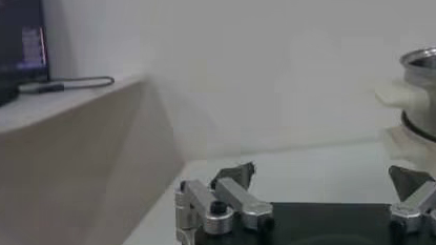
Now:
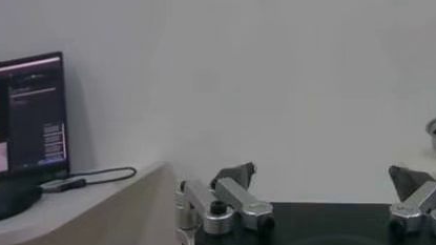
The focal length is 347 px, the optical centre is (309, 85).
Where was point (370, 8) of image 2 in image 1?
out of view
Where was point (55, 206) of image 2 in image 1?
[31, 105]
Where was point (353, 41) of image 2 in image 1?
out of view
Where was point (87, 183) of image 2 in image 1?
[65, 88]
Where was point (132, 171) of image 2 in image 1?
[110, 80]
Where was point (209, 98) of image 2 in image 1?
[193, 15]
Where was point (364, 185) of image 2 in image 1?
[340, 115]
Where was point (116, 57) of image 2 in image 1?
out of view
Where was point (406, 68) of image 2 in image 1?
[395, 3]
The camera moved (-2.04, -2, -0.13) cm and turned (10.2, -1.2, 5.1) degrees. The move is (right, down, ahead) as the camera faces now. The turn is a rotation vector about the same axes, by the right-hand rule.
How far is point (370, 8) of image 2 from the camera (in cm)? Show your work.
Match in image 1: out of view, so can't triangulate
Depth by eye ~ 69.8 cm
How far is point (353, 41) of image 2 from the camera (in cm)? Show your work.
Match in image 1: out of view, so can't triangulate
Depth by eye ~ 70.2 cm
